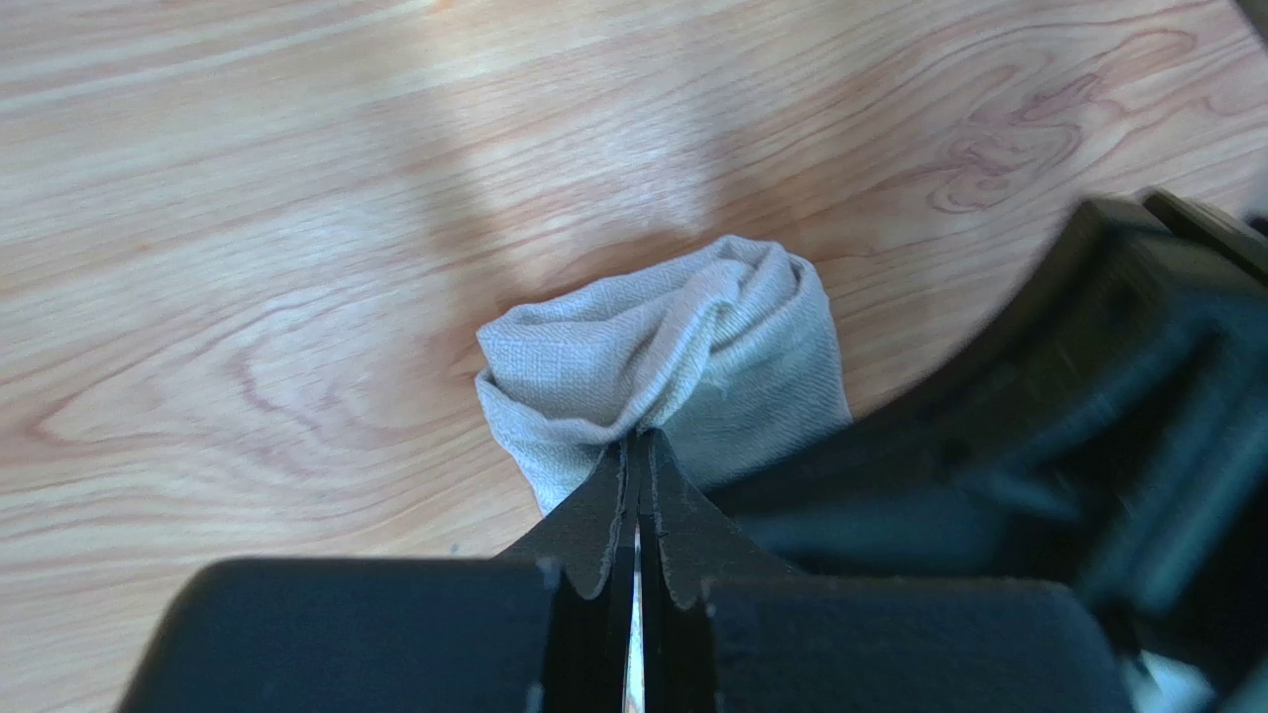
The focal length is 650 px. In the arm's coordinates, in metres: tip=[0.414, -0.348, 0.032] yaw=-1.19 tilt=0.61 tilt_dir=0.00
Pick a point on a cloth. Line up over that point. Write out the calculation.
Cloth: pixel (688, 350)
Going straight down, the gripper lands at: (624, 418)
Error right in the image ~ 0.009 m
Error up in the image ~ 0.025 m
Image right, in the arm's axes = (cos(yaw), sin(yaw)) = (cos(-1.19), sin(-1.19)) = (0.372, -0.928)
Image up, in the arm's axes = (-sin(yaw), cos(yaw)) = (0.928, 0.372)
Move = error right * image right + error up * image up = 0.009 * (0.372, -0.928) + 0.025 * (0.928, 0.372) = (0.027, 0.001) m
Target = tip + move = (0.414, -0.348) + (0.027, 0.001) = (0.441, -0.347) m
Distance to move = sqrt(0.027**2 + 0.001**2) = 0.027 m
Lined up before the move (within 0.02 m)? 0.027 >= 0.02, so no
